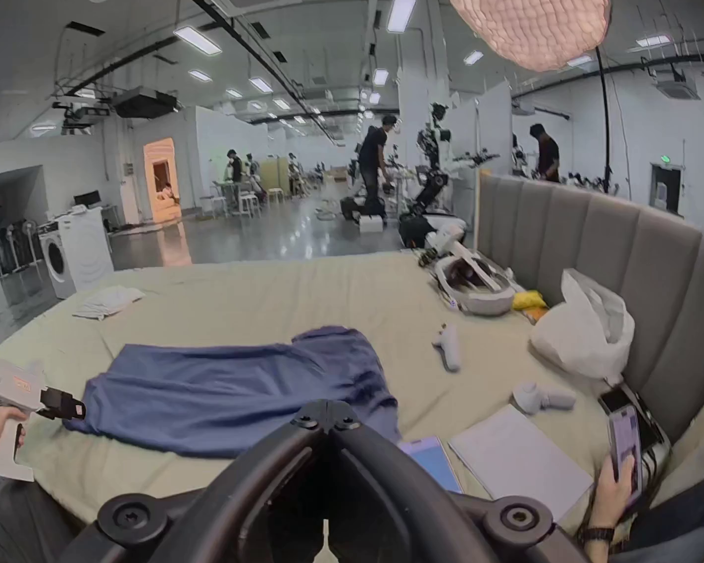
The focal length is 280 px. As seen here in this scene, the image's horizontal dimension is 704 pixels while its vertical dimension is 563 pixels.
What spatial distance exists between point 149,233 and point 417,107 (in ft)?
21.15

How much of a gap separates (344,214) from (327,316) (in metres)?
3.94

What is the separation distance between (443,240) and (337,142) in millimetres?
6896

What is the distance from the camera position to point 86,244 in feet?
6.23

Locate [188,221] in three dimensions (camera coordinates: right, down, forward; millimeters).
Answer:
(-3746, -1394, 5665)

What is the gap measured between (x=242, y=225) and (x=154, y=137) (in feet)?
14.55

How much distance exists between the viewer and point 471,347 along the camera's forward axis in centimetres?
59.0

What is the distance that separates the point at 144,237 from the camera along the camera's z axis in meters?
4.64

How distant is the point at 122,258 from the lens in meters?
3.42

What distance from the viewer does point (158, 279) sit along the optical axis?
3.468 feet

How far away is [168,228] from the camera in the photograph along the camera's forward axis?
17.079 feet

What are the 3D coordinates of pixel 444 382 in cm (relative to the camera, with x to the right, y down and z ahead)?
(17.9, 19.0, 49.7)

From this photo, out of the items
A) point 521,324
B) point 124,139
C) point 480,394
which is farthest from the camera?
point 124,139

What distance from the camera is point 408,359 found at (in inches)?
22.37

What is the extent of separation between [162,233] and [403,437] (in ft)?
19.54

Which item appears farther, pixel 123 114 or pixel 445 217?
pixel 123 114

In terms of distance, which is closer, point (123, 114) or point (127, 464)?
point (127, 464)

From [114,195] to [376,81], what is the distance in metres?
7.70

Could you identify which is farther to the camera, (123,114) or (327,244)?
(123,114)

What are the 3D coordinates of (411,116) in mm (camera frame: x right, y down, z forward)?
(1355, -3609, 5420)

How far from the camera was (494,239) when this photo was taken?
1019 mm

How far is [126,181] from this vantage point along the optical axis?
5.61m

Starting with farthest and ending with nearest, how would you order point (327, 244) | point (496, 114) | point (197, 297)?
point (327, 244)
point (496, 114)
point (197, 297)
